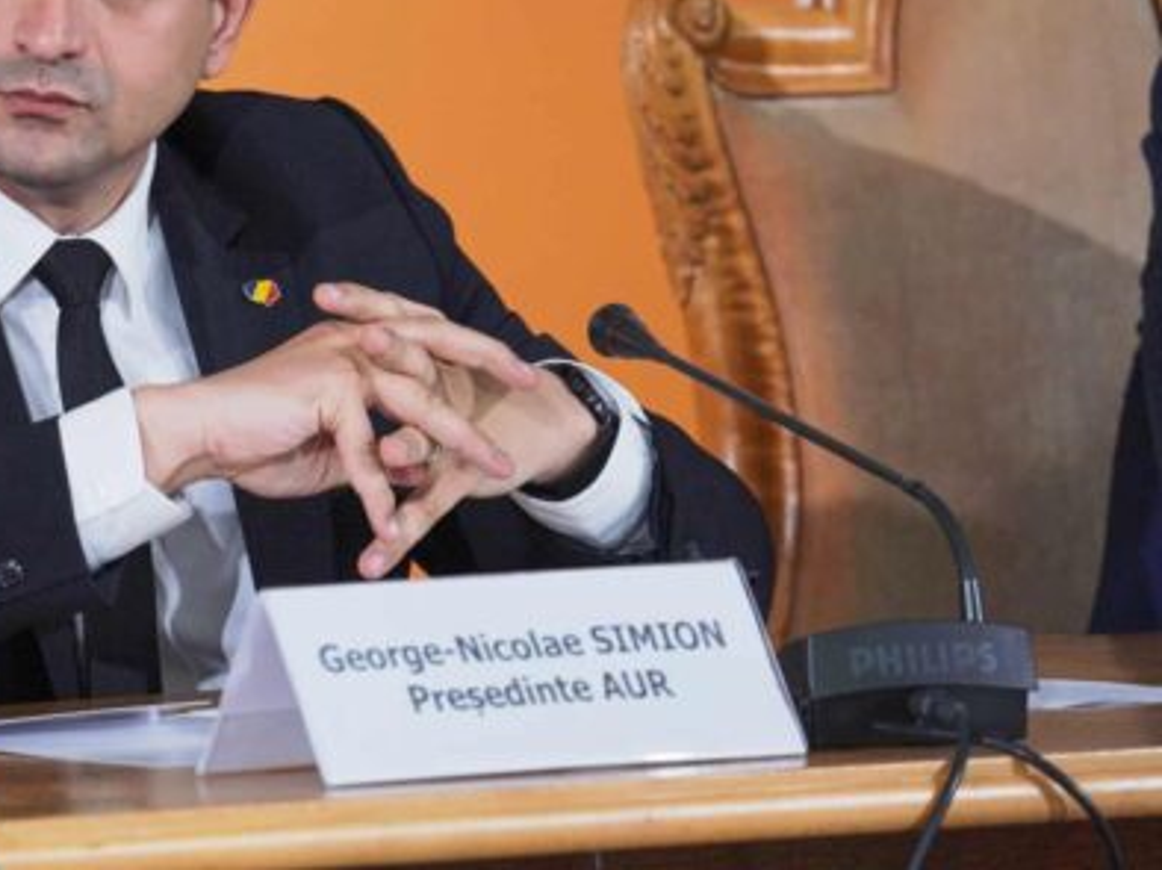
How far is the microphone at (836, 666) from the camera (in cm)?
1063.8
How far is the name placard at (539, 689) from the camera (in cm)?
1041.8
